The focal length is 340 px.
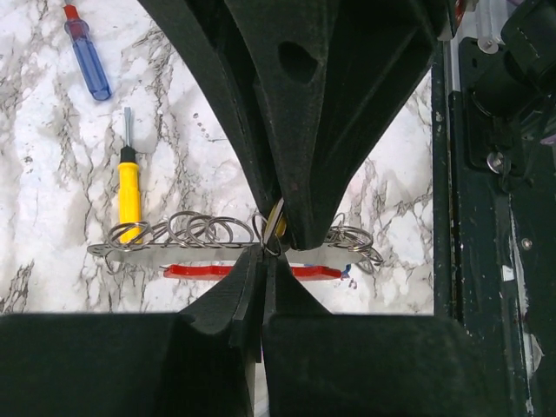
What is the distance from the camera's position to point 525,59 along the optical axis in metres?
0.332

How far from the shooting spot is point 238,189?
1.139 feet

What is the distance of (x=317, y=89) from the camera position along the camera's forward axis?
0.070m

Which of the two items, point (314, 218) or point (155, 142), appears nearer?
point (314, 218)

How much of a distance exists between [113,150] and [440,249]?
0.356m

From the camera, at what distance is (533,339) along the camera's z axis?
1.099 feet

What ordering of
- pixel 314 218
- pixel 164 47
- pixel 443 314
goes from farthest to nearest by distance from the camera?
pixel 164 47 > pixel 443 314 > pixel 314 218

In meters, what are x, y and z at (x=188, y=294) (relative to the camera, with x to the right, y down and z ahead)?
(-0.083, 0.074, 0.307)

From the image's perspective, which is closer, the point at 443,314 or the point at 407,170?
the point at 443,314

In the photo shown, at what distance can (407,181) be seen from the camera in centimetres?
37.9

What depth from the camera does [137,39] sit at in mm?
391

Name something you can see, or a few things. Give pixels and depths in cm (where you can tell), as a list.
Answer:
- grey metal bar [175,248]
- yellow-handled screwdriver [129,190]: 31.5 cm
- red band [209,272]
- blue-and-red screwdriver [88,54]: 35.4 cm

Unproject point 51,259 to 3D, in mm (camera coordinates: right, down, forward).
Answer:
(-205, 42, 301)

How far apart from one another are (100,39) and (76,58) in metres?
0.036

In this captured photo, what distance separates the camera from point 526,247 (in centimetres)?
36.8

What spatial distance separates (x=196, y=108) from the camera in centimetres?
37.2

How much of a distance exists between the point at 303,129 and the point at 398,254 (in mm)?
298

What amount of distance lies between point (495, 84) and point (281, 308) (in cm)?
42.7
